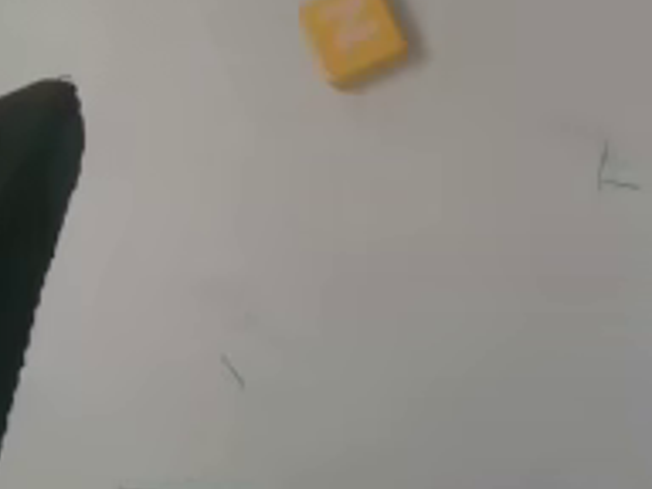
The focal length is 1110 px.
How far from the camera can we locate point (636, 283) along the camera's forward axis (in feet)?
1.194

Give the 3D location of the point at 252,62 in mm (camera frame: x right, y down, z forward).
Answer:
(-25, -66, 396)

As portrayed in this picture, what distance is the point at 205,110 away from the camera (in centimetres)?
39.9

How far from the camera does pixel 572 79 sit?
370 millimetres

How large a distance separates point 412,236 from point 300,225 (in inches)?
1.57

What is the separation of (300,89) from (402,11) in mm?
45

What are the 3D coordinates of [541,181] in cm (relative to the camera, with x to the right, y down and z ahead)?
(7.4, -2.2, 37.2)

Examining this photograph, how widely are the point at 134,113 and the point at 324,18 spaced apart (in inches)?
3.19

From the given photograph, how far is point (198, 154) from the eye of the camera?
0.399 m

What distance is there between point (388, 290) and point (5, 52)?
0.170 m

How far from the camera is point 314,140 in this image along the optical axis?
39.0 centimetres

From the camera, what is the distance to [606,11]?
0.368m

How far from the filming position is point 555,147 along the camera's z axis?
37.1cm

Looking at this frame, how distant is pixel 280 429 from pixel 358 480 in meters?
0.032

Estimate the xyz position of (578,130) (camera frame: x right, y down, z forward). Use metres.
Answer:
(0.087, -0.039, 0.369)

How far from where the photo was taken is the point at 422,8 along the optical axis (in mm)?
382

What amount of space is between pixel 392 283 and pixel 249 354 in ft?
0.185

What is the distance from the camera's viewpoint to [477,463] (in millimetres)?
375
